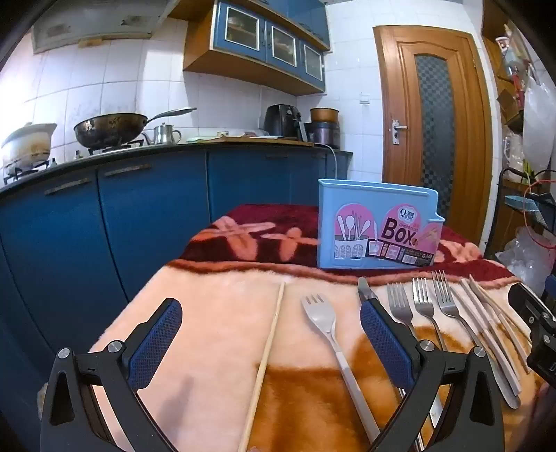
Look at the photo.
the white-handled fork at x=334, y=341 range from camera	15.2 centimetres
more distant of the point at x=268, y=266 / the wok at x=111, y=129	the wok at x=111, y=129
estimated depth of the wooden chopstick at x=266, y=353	14.6 centimetres
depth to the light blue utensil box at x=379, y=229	24.3 centimetres
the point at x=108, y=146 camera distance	57.9 centimetres
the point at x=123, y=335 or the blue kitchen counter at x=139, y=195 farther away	the blue kitchen counter at x=139, y=195
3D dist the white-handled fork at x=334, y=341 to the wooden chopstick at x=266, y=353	5.4 centimetres
